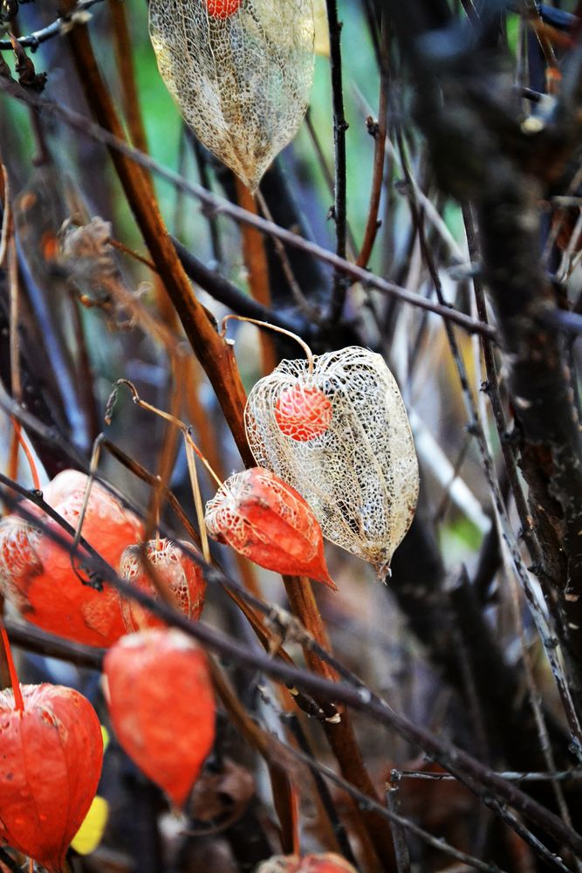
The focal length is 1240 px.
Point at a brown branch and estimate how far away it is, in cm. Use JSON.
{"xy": [163, 248], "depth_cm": 29.6}
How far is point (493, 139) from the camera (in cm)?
24.0
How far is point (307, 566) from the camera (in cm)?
29.6
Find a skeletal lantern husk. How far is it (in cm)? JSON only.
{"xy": [343, 449], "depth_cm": 32.1}
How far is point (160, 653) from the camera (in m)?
0.233
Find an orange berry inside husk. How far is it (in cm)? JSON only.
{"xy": [303, 412], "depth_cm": 30.2}
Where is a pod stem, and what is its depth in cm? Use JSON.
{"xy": [161, 415], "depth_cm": 27.0}
